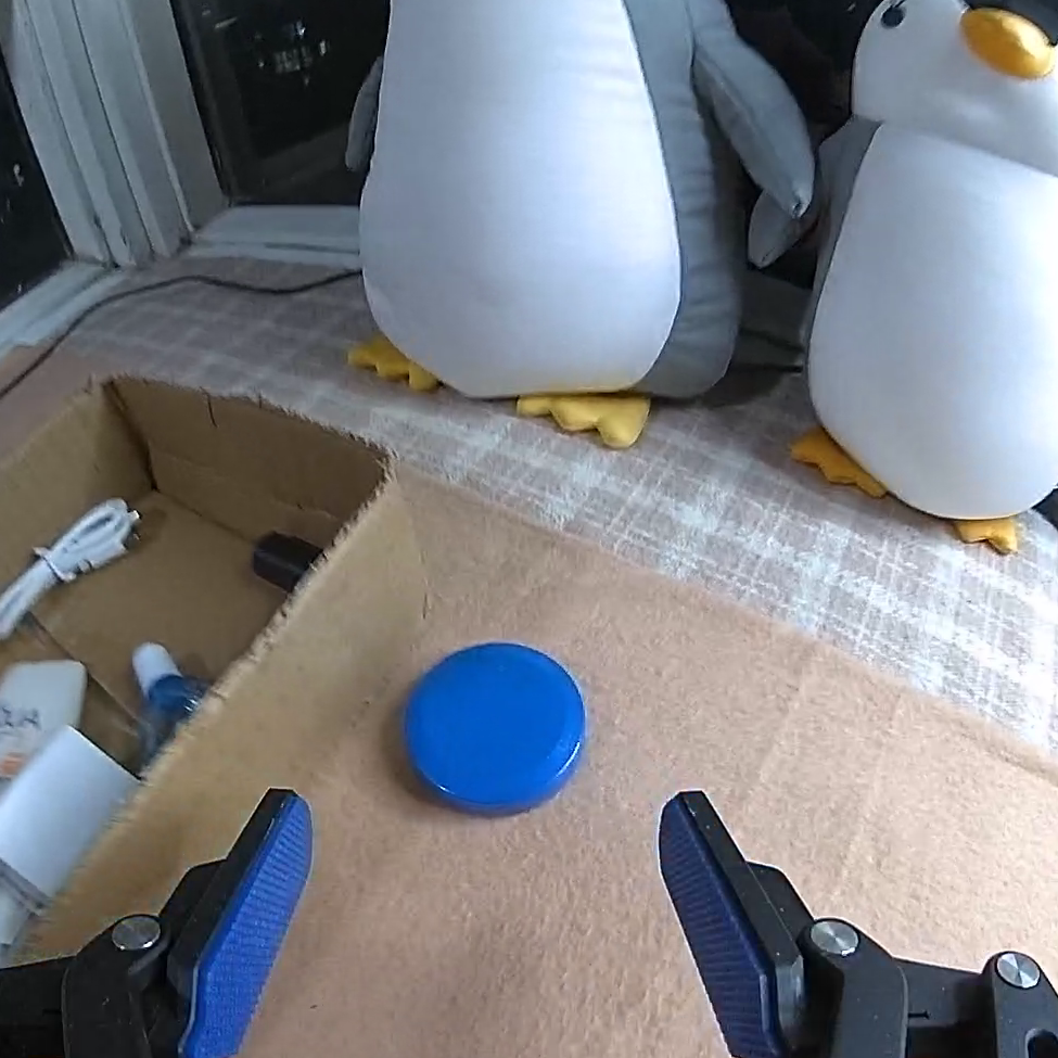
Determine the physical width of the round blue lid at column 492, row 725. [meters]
0.050
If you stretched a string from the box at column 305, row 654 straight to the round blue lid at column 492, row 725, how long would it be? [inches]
2.2
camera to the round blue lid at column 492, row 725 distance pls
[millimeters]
180
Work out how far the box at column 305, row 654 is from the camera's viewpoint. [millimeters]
152
